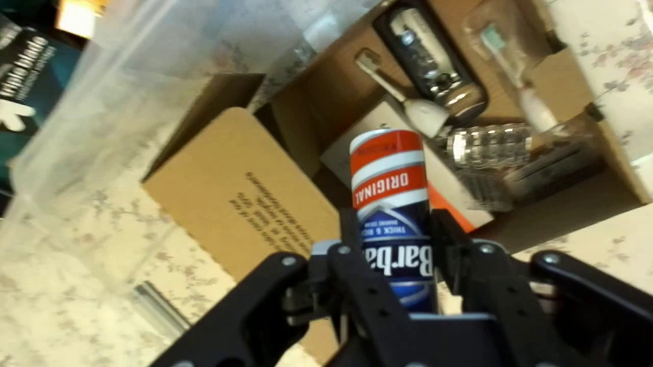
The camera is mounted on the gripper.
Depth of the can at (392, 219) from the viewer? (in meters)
0.152 meters

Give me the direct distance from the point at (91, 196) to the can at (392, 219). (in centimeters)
63.8 centimeters

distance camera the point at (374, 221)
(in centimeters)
15.4 centimeters

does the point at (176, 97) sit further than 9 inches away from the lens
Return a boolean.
true

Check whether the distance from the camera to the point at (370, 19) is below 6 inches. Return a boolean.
false

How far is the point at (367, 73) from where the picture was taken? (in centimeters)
43.9 centimeters

